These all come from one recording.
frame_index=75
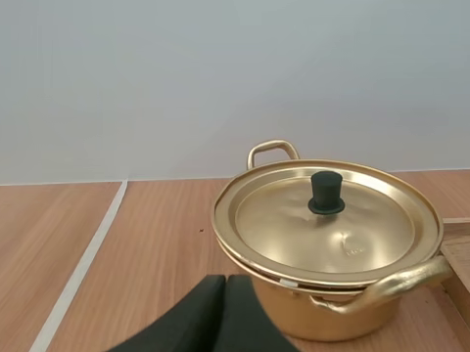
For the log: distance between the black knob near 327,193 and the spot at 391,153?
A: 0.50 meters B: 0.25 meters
B
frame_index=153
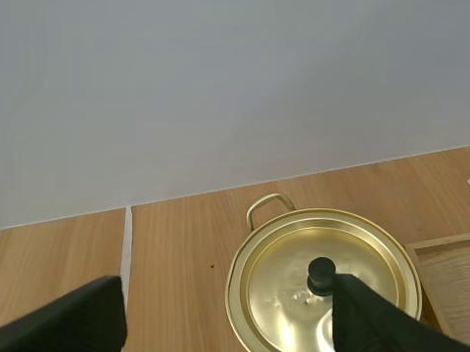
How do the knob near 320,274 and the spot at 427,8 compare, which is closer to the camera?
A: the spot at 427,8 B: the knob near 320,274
B
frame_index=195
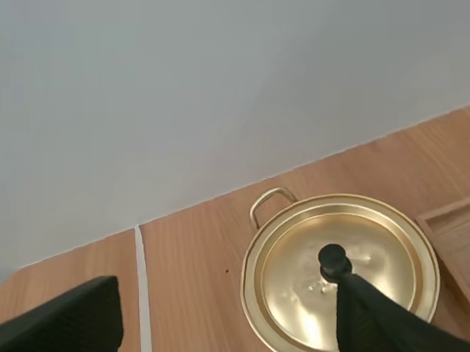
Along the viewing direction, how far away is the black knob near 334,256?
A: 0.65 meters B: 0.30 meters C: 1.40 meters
B
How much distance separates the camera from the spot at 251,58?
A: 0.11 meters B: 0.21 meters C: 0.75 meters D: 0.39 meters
D
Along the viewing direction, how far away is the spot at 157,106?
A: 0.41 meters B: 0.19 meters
A
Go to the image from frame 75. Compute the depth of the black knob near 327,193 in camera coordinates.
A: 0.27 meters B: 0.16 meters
A
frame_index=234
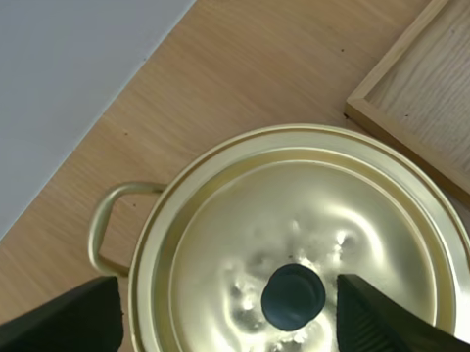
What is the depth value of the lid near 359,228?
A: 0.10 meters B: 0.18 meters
B
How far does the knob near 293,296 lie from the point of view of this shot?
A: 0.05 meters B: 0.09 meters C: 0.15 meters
C
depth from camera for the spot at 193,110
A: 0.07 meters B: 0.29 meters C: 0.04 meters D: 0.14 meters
B
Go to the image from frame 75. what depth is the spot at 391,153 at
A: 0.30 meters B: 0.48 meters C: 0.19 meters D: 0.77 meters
B
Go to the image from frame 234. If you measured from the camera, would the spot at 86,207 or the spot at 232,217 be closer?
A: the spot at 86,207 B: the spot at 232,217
B
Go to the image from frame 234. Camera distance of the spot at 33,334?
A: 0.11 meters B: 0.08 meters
B
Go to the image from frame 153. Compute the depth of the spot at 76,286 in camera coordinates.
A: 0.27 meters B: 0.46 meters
B
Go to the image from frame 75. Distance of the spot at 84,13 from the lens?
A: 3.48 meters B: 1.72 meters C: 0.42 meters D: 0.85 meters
C
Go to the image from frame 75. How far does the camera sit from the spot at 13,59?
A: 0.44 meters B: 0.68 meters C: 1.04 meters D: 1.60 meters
A
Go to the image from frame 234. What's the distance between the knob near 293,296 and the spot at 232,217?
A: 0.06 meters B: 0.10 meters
A
